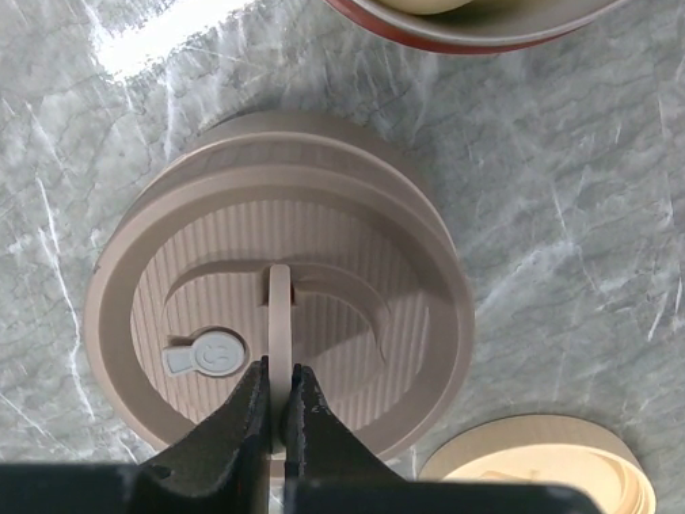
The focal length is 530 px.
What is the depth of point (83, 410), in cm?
27.7
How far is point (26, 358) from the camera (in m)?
0.259
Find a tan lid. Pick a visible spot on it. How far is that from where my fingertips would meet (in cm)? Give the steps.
Where the fingertips would meet: pixel (286, 374), depth ≈ 14.9 cm
Tan lid: pixel (545, 449), depth ≈ 25.5 cm
Ahead = object depth - fingertip depth = 25.5 - 14.9 = 10.6 cm
Right of the fingertips ≈ 12.1 cm
Down from the fingertips ≈ 4.9 cm
Distance = sqrt(ahead^2 + right^2 + down^2) = sqrt(10.6^2 + 12.1^2 + 4.9^2) = 16.8 cm
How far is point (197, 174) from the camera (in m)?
0.136
